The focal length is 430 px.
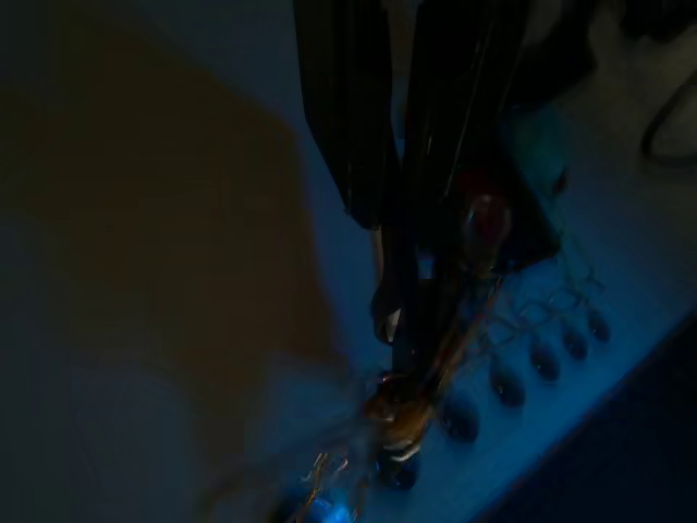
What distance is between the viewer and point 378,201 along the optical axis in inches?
3.45

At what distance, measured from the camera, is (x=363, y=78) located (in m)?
0.069

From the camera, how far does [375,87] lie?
0.070m

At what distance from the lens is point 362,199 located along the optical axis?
3.46 inches

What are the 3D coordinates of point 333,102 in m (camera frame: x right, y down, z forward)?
(-0.003, -0.028, 0.072)

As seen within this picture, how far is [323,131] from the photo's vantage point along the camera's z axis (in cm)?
7.6

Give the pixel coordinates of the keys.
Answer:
[399, 420]

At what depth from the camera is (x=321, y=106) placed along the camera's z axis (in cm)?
7.3

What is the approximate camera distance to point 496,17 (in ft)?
0.202

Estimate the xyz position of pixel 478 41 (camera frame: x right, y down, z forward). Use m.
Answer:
(0.019, -0.034, 0.064)

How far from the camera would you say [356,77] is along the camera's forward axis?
0.224ft
